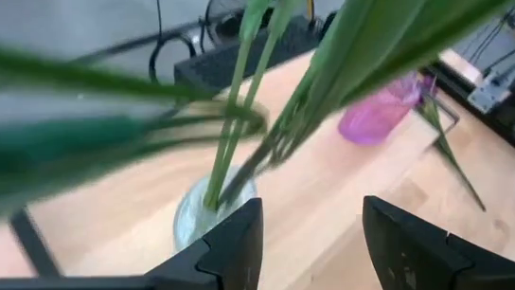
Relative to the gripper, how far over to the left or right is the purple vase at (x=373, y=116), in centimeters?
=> 8.4 centimeters right, more or less.
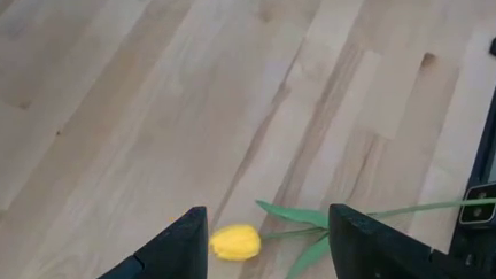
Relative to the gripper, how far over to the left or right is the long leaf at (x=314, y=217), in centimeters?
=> 7.2 centimeters right, more or less.
